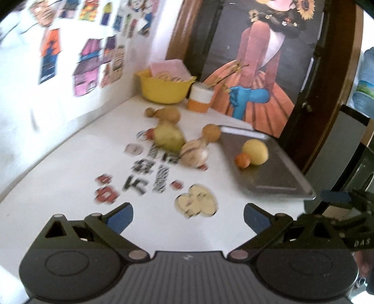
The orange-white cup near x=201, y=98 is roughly 7.8 centimeters across.
